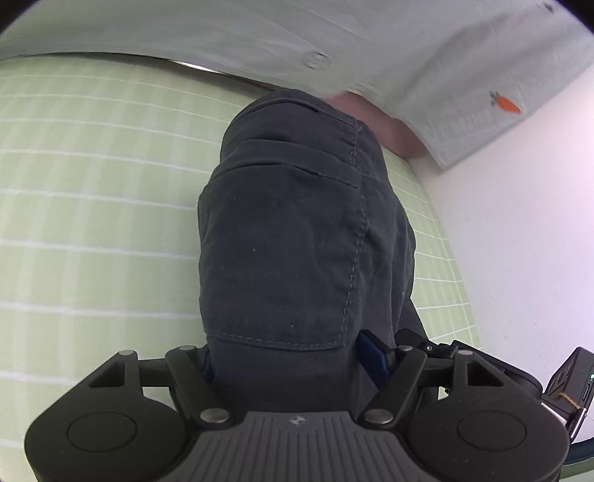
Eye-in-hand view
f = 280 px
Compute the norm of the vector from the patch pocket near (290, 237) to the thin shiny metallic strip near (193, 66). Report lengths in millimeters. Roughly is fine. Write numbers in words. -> three hundred fifty-eight millimetres
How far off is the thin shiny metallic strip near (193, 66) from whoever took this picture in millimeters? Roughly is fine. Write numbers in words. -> two hundred ninety-four millimetres
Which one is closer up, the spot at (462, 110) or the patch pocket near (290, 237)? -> the patch pocket near (290, 237)
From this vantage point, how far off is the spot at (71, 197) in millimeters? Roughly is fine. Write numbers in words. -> one hundred fifty millimetres
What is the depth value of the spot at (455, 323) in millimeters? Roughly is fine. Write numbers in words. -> four hundred four millimetres
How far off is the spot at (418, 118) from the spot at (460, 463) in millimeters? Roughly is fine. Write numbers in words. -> six hundred two millimetres
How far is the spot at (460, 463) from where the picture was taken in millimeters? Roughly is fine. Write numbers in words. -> thirty-six millimetres
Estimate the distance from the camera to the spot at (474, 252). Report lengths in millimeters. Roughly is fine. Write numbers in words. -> four hundred fifty-nine millimetres
